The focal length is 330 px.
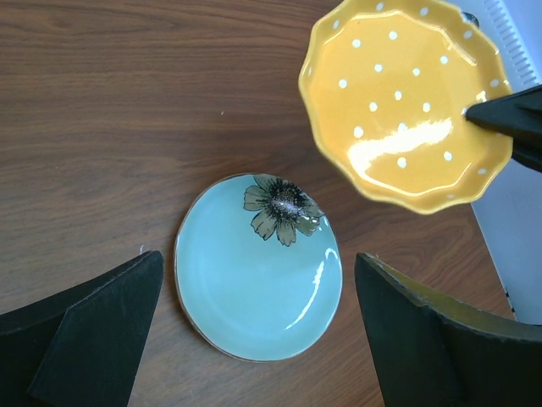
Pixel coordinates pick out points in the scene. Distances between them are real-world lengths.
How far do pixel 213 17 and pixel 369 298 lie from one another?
43.0 cm

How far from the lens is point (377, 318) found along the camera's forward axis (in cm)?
11.7

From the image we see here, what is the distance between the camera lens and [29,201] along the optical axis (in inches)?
10.97

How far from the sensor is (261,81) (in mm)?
439

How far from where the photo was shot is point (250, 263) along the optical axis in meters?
0.356

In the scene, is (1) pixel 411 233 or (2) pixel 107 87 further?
(1) pixel 411 233

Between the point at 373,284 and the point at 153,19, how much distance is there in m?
0.403

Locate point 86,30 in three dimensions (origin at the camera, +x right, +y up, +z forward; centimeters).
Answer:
(-19.9, 18.3, 34.1)

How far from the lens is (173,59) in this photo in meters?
0.382

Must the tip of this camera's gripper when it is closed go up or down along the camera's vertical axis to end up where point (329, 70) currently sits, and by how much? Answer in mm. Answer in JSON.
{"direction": "up", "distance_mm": 135}

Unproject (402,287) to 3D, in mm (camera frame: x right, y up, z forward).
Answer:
(39, -25, 101)

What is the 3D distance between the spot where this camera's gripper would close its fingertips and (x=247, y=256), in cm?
21.1

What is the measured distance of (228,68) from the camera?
1.372 ft

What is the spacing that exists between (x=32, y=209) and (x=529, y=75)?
0.694 metres

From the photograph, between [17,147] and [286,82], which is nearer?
[17,147]

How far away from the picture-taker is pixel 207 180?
0.365 metres

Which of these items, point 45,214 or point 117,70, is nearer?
point 45,214

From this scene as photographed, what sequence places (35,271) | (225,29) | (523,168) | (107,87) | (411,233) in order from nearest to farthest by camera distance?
(35,271)
(107,87)
(225,29)
(411,233)
(523,168)

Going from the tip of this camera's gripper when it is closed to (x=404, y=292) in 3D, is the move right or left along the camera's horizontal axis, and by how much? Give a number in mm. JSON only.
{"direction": "right", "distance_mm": 46}

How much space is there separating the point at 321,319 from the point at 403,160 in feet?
0.640

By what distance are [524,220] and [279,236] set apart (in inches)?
19.19

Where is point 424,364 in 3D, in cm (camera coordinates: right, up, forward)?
(3.7, -3.9, 8.1)

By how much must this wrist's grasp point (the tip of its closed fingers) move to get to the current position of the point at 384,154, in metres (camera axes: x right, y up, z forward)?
(0.097, 0.066, 0.120)

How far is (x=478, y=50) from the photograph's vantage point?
0.965ft

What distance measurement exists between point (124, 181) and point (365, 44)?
0.255 meters

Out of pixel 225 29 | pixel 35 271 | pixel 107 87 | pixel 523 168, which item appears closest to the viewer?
pixel 35 271

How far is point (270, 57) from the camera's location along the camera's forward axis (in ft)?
1.507
